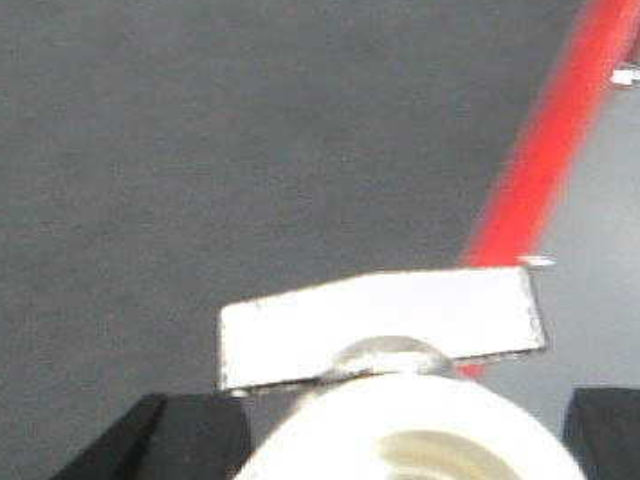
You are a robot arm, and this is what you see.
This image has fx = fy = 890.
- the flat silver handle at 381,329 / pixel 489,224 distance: 39.9 centimeters
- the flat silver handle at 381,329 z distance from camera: 15.2 centimeters
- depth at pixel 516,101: 59.9 centimeters
